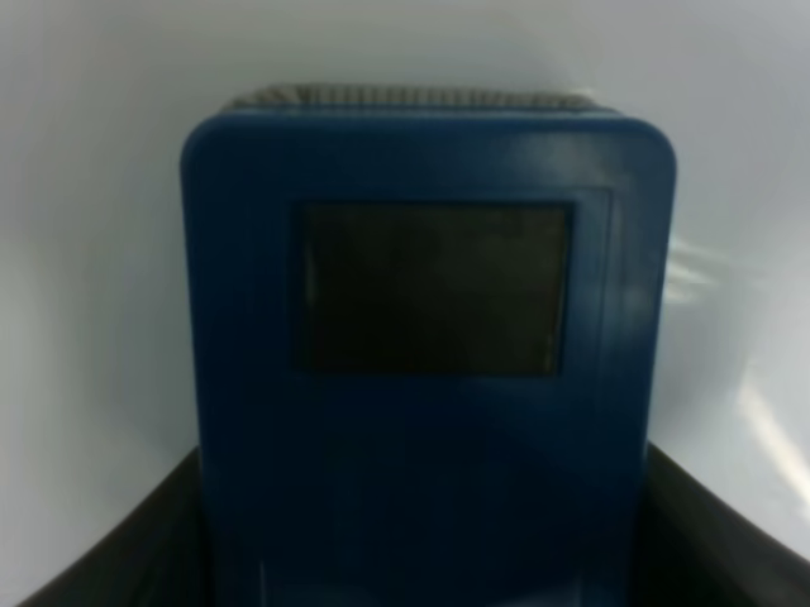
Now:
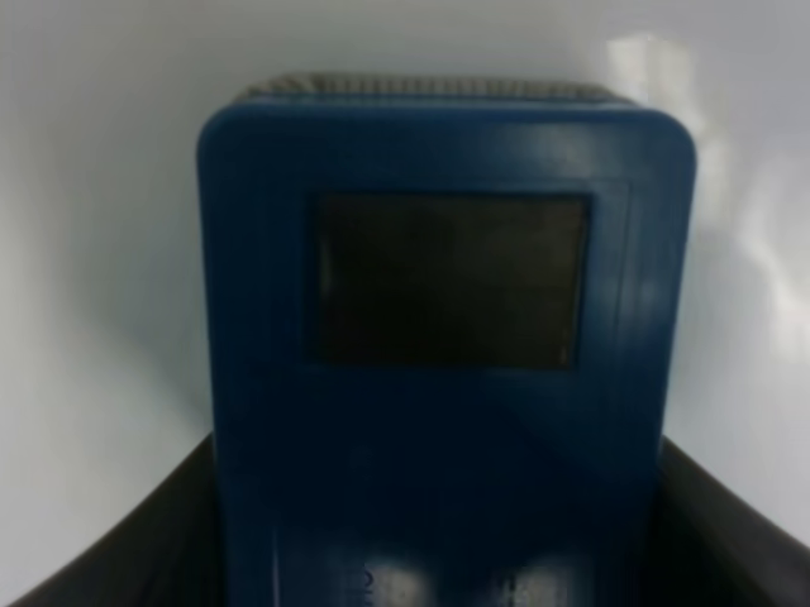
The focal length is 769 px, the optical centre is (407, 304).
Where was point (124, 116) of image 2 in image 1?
out of view
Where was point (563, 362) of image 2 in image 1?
moved
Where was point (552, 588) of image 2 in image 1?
out of view
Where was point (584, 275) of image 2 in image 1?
moved
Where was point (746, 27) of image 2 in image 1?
[72, 124]
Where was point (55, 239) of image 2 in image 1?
out of view
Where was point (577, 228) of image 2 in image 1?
moved
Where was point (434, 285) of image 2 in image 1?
moved
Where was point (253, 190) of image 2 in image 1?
moved
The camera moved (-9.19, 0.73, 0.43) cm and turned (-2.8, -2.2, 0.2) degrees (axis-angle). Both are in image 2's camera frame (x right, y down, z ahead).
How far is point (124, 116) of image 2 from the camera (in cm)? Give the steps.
Same point in image 1: out of view, so can't triangulate
Depth: about 11.5 cm
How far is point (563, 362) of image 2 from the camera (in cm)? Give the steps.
Same point in image 1: it moved, so can't triangulate
Depth: about 8.7 cm
